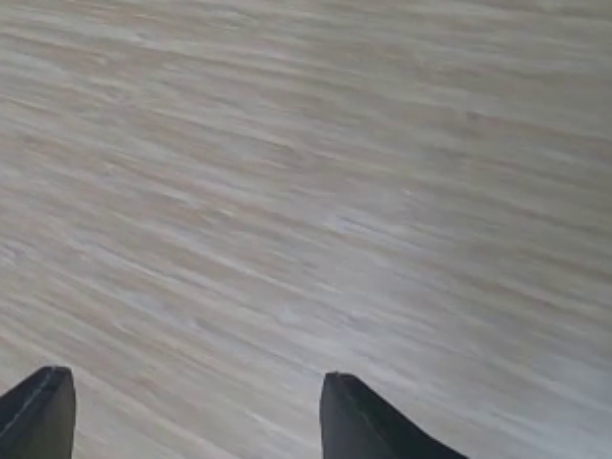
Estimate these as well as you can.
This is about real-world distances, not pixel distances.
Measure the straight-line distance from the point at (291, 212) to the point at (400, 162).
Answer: Roughly 4.1cm.
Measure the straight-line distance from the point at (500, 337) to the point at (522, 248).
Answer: Roughly 2.6cm.
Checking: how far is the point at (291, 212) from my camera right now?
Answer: Roughly 26.7cm.
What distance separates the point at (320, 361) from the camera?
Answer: Roughly 26.5cm.
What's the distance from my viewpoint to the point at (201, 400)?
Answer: Roughly 29.2cm.
